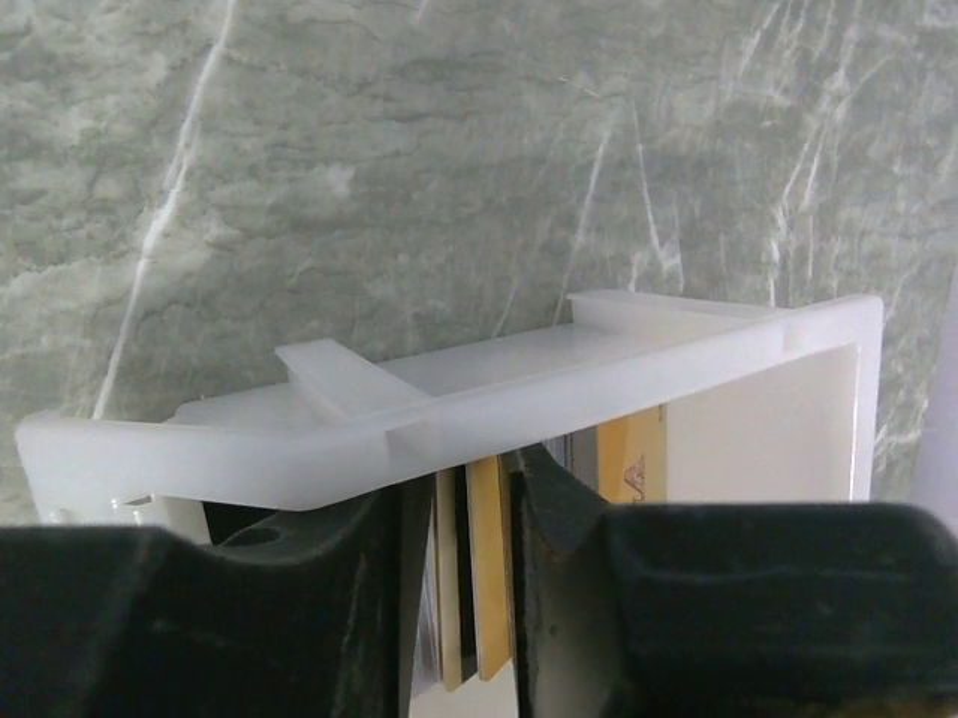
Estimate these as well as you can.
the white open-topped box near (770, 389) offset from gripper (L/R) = 8.2 cm right
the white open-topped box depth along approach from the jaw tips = 1.6 cm
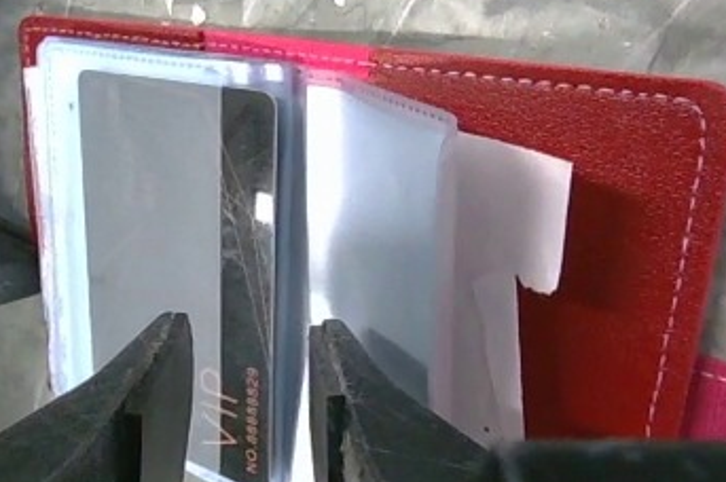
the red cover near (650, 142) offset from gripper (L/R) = 5.6 cm right
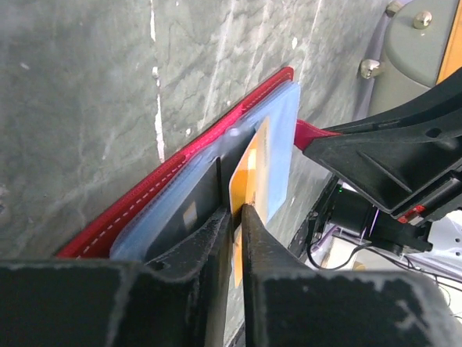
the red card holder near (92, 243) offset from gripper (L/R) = 4.6 cm left
